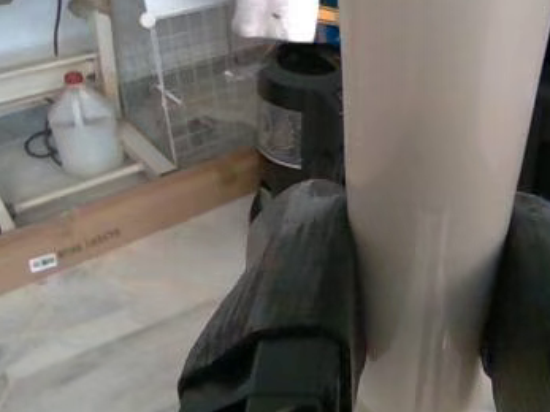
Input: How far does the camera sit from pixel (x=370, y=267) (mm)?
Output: approximately 83 mm
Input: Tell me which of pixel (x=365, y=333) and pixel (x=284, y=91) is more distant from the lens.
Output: pixel (x=284, y=91)
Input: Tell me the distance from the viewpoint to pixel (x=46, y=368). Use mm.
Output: approximately 1146 mm
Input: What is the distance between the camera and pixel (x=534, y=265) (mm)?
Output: approximately 73 mm
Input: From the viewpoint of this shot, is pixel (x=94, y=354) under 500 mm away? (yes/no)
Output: no
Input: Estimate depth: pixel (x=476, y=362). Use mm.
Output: approximately 91 mm
